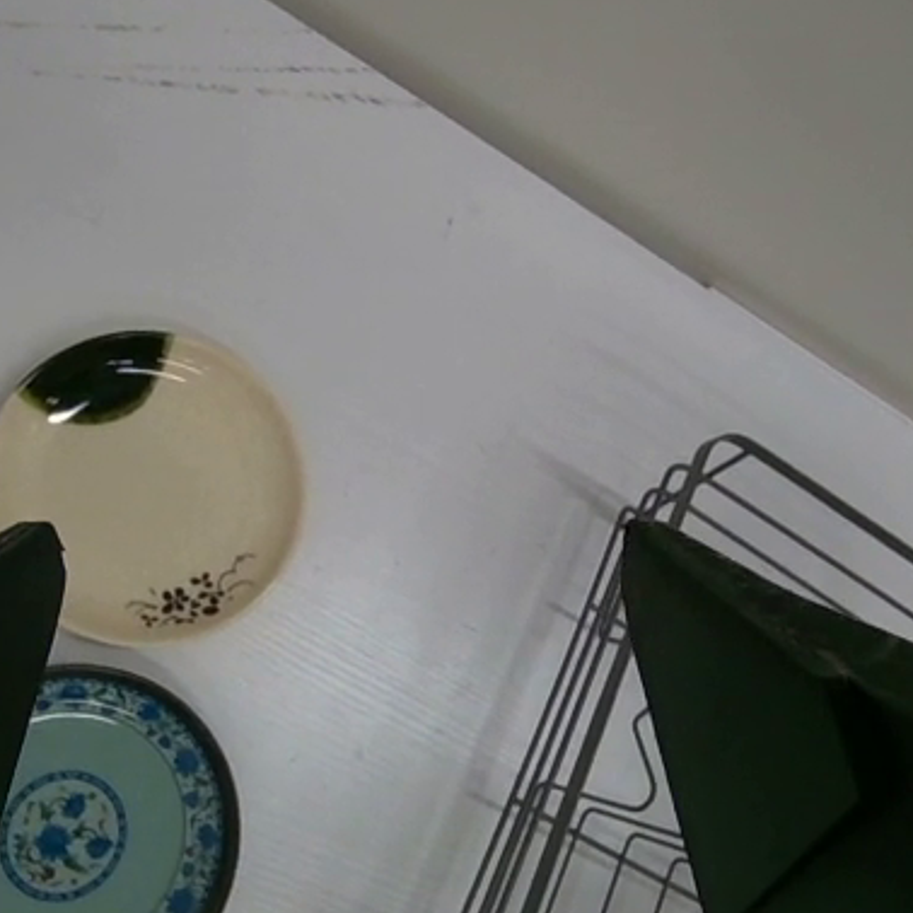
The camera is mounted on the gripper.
(1) Cropping away the half of the image with the cream plate at (141, 443), which half would be kept, right or left?
Solution: Right.
(2) Would cropping away the left half of this picture keep the part of the blue-patterned plate at (105, 894) in view?
Solution: No.
(3) Which way should the gripper drift, right or left, to steer clear of the blue-patterned plate at (105, 894)?
Solution: Right.
